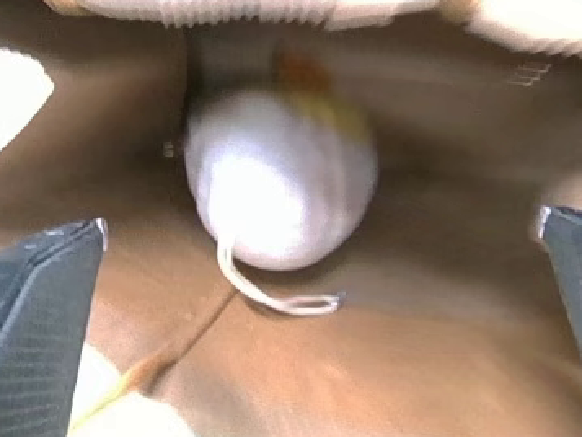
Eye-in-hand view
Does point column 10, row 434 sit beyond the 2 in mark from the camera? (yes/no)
yes
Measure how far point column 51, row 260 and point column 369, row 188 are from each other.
roughly 11.0 cm
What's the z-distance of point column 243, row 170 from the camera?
Point column 243, row 170 sits about 16.5 cm away.
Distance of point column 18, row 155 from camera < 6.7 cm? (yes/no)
no
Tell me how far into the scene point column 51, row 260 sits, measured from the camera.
Maybe 7.9 cm.
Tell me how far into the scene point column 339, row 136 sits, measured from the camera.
Looks like 17.3 cm.
